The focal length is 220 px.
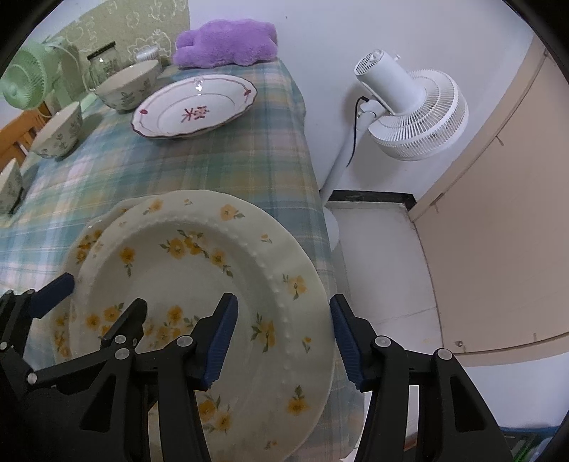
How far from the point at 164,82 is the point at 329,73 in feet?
1.415

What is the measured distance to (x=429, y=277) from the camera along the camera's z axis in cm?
99.4

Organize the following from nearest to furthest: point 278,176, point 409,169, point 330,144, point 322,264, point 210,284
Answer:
1. point 210,284
2. point 322,264
3. point 278,176
4. point 330,144
5. point 409,169

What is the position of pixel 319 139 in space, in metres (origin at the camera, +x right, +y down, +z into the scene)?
(0.133, -0.372, 0.717)

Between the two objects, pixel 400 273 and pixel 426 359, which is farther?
pixel 400 273

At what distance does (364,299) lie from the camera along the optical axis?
93.5 centimetres

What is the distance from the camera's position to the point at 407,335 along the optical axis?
87.0cm

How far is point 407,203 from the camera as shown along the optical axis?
3.733ft

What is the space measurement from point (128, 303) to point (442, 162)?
1159 millimetres

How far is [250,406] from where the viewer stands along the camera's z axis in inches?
3.76

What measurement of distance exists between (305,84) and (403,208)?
956mm

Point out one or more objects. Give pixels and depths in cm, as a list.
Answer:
- pale tiled floor (384,277): 98.1 cm
- white pedestal fan (409,107): 36.0 cm

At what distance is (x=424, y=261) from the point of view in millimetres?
1031

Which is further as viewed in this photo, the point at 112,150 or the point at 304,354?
the point at 112,150

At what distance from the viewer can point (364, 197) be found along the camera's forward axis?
110.0cm

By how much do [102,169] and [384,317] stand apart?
3.596ft

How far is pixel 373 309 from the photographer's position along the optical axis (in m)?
0.917

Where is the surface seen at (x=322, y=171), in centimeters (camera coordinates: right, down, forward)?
(16.9, -30.3, 88.6)
